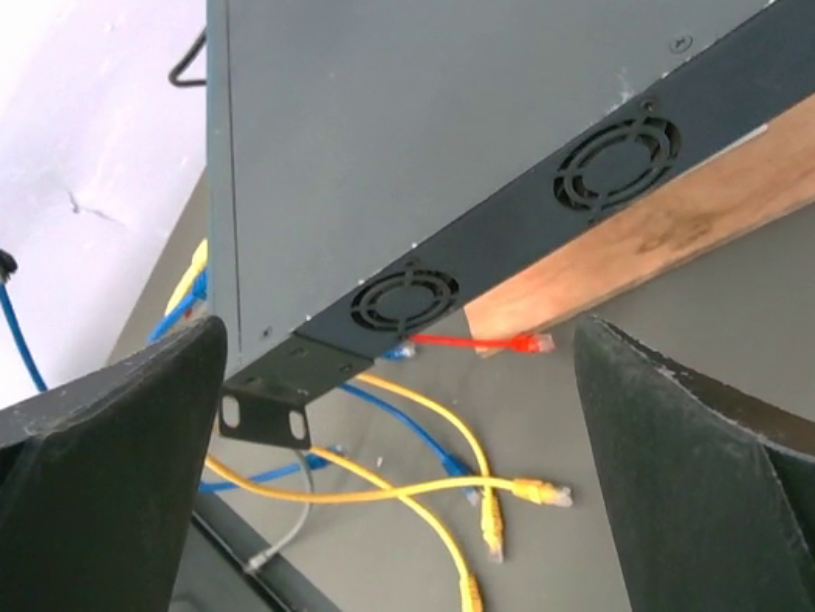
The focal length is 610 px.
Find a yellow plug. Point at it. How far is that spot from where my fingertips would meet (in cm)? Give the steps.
Where the fingertips would meet: pixel (400, 327), depth ≈ 14.9 cm
Yellow plug: pixel (536, 491), depth ≈ 42.8 cm
Forward = object depth − fingertip depth = 42.8 − 14.9 = 27.9 cm
Right of the fingertips ≈ 9.0 cm
Down from the fingertips ≈ 15.5 cm
Straight-line distance = √(forward² + right² + down²) = √(27.9² + 9.0² + 15.5²) = 33.2 cm
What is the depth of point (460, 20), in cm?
20.6
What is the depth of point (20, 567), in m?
0.070
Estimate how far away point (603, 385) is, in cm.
12.6
